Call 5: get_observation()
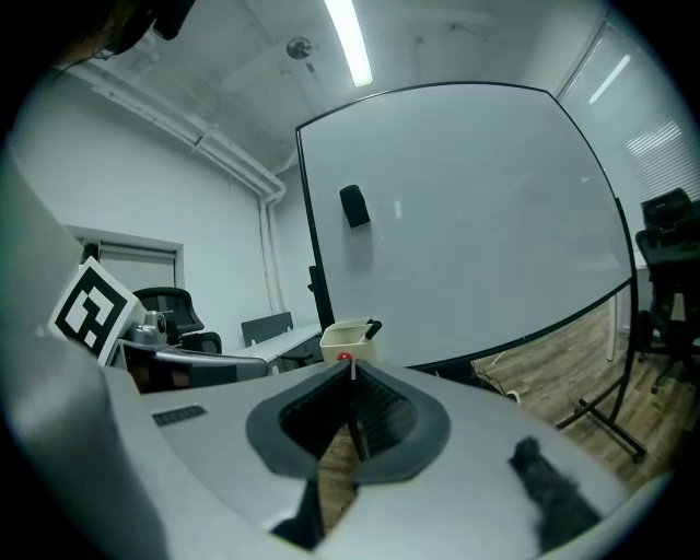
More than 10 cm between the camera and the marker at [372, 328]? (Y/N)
Y
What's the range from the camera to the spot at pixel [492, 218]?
31.6 cm
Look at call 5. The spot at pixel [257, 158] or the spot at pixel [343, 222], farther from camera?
The spot at pixel [257, 158]
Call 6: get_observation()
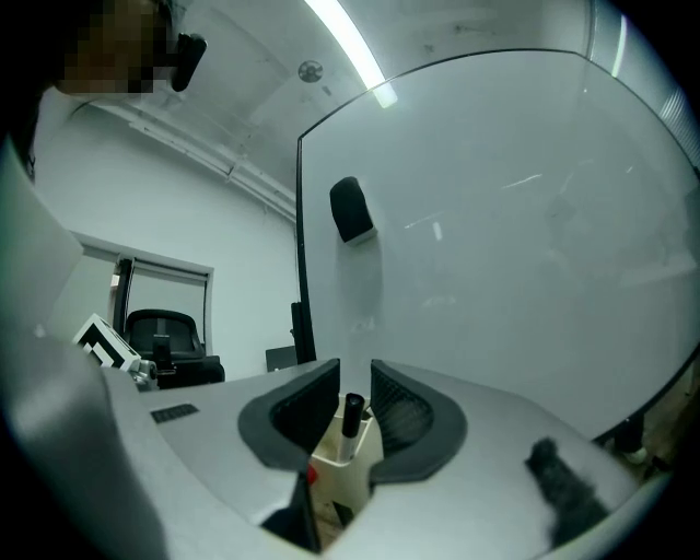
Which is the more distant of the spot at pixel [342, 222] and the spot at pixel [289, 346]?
The spot at pixel [289, 346]
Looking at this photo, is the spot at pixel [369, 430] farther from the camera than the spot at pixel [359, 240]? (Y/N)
N
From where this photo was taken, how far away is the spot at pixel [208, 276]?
133.7 cm
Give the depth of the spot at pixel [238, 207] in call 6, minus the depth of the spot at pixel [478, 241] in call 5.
135.8 cm
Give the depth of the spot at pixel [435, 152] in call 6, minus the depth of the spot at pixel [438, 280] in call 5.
-15.2 cm
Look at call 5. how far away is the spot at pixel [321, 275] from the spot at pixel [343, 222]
15.4 cm
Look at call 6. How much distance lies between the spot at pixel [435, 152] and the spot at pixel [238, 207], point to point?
222.3 cm
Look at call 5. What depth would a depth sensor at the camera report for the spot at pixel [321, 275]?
44.1 cm
